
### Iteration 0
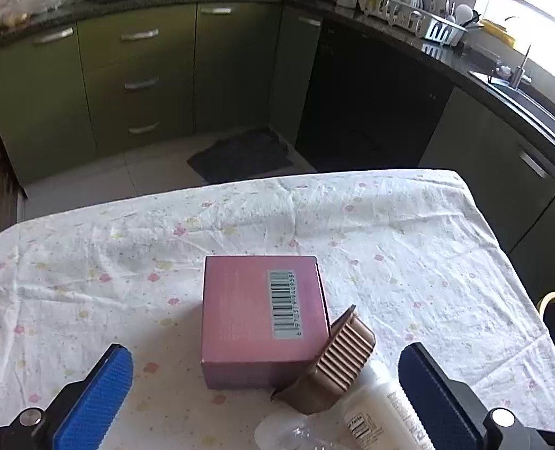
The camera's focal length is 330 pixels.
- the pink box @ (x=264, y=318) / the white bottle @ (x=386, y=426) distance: 10.2 centimeters

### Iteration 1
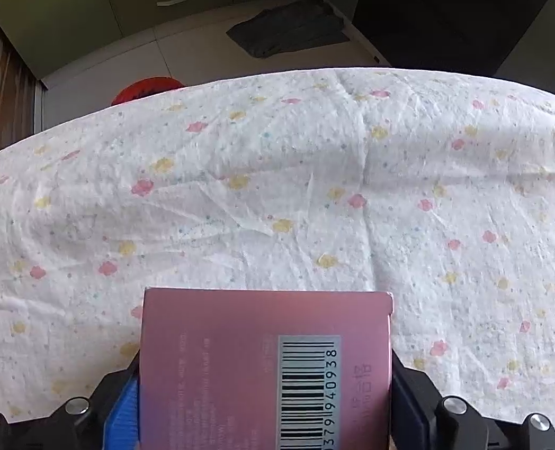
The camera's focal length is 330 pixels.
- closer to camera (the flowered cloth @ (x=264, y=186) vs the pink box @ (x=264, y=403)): The pink box
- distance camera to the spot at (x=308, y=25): 120.1 centimeters
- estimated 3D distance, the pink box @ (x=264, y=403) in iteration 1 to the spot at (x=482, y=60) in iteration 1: 97.1 centimeters
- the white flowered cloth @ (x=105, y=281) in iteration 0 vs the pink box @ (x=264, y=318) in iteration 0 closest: The pink box

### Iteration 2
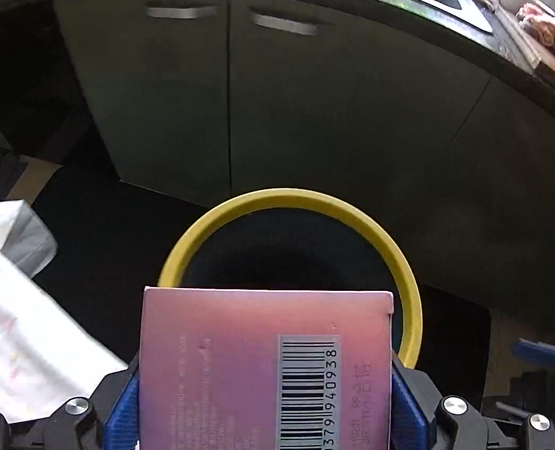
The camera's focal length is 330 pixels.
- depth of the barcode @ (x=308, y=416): 7.8 centimeters
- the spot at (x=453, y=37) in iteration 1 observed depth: 73.4 centimeters
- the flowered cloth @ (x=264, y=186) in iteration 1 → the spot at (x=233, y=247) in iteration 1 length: 3.2 centimeters

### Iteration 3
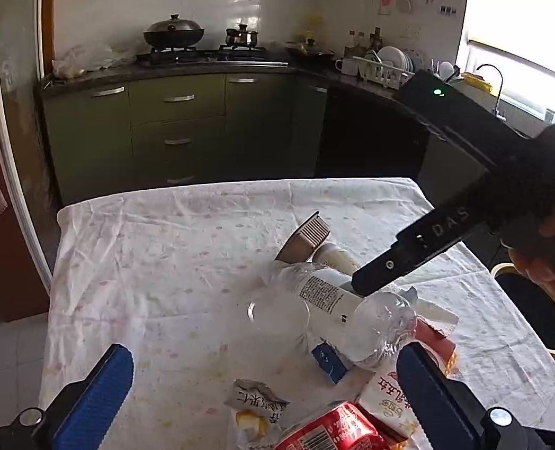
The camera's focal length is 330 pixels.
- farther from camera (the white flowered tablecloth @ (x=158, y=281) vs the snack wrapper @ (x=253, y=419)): The white flowered tablecloth
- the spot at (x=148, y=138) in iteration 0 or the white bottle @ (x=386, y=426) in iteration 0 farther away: The spot at (x=148, y=138) in iteration 0

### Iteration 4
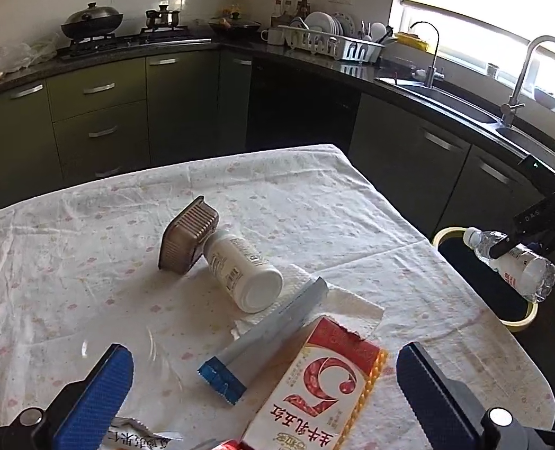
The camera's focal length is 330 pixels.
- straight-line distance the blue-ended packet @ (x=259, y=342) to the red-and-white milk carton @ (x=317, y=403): 7.2 centimeters
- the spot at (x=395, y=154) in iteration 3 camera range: 118.2 centimeters
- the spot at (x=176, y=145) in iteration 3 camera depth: 152.2 centimeters

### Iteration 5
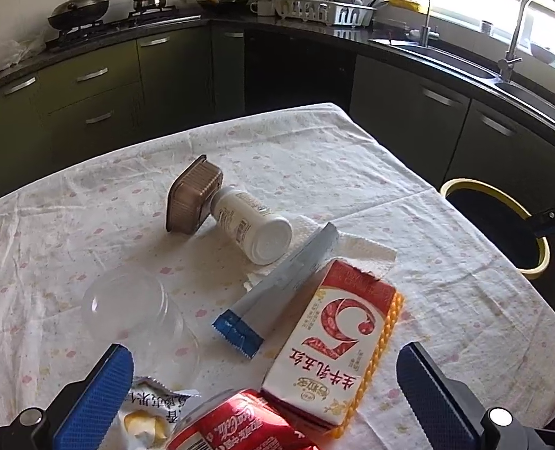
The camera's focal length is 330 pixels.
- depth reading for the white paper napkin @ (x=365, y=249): 26.8 centimeters
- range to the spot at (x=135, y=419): 16.0 centimeters
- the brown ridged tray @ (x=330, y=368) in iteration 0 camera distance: 16.4 centimeters
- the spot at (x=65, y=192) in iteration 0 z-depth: 123.8 centimeters
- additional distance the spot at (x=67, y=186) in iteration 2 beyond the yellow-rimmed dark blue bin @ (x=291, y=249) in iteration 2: 67.2 centimeters
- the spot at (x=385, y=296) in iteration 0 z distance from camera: 28.0 centimeters
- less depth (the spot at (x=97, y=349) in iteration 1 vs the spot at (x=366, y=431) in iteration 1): The spot at (x=366, y=431) in iteration 1
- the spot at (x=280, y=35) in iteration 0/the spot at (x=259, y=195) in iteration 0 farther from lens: The spot at (x=280, y=35) in iteration 0
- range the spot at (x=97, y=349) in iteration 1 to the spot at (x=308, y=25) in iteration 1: 142.7 centimeters
